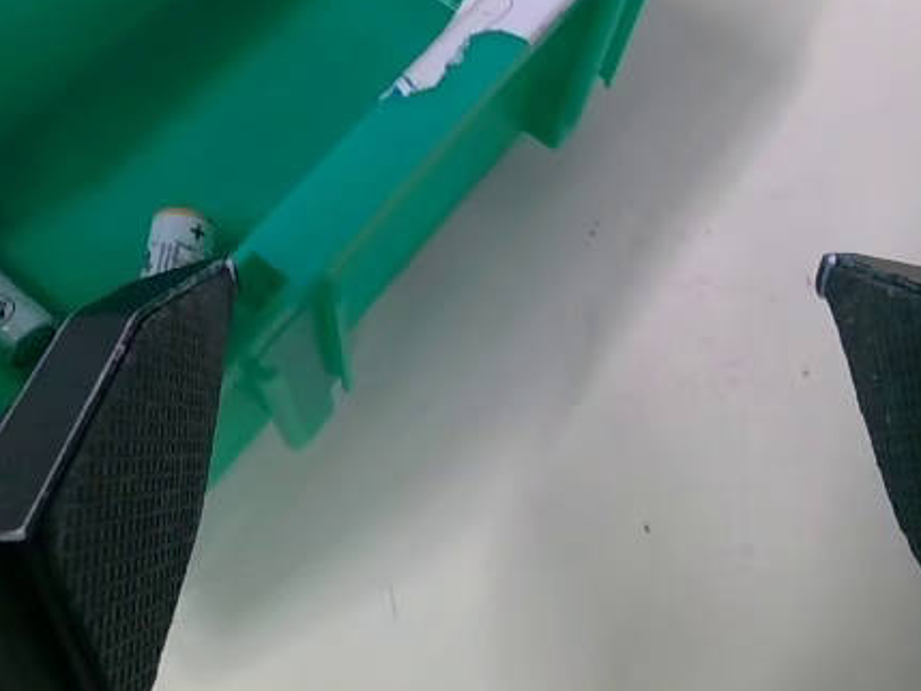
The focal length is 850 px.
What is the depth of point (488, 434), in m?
0.188
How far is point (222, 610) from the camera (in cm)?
16.7
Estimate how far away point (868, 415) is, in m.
0.091
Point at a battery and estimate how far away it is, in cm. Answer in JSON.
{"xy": [183, 234], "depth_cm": 19.7}
